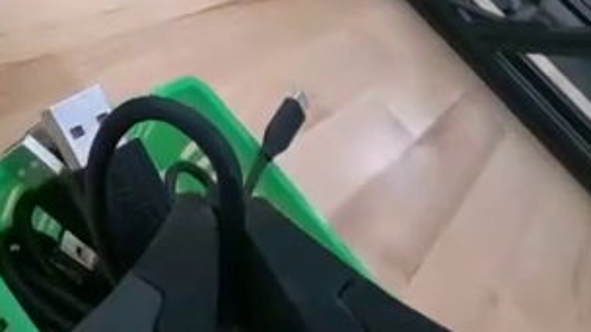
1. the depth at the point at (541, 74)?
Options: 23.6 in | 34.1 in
23.6 in
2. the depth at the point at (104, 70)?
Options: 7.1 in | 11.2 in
11.2 in
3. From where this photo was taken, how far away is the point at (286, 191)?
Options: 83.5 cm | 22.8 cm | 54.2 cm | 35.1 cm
22.8 cm
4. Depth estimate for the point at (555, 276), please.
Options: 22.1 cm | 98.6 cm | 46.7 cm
46.7 cm
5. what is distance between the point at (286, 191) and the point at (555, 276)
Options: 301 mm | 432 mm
301 mm
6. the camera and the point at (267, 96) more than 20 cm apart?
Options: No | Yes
Yes
